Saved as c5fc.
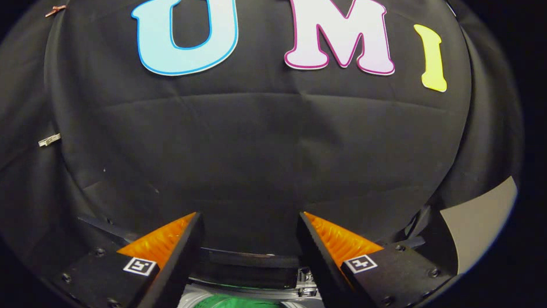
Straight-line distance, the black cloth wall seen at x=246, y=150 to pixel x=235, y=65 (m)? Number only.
0.262
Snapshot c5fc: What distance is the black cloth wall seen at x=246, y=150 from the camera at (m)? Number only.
0.522
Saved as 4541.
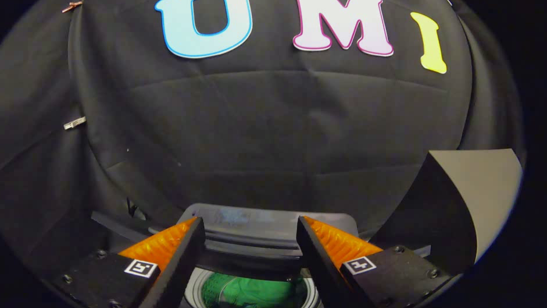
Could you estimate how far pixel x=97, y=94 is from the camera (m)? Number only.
0.470
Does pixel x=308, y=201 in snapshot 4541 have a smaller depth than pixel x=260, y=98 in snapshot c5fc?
Nope.
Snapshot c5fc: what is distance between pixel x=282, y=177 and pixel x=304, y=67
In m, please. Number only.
0.364
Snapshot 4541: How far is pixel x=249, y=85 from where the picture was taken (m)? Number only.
0.523
